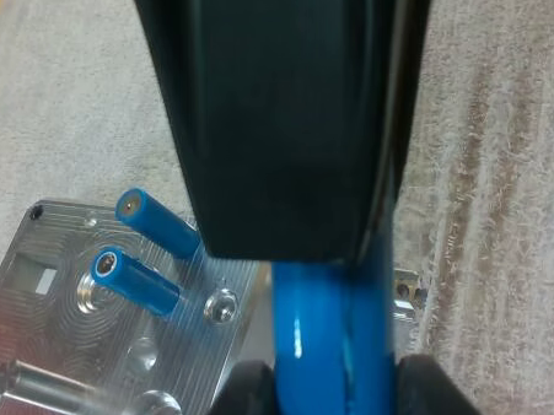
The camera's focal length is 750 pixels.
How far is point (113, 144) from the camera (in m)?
0.55
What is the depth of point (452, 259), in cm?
38.2
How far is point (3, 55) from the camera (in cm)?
67.4
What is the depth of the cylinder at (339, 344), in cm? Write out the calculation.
True span ≈ 1.5 cm
Endpoints: (275, 346), (393, 343)
Apparent span = √((393 - 275)² + (346 - 343)²) = 118 px
Depth = focal length × true span / apparent span = 750 × 1.5 / 118 = 9.5 cm
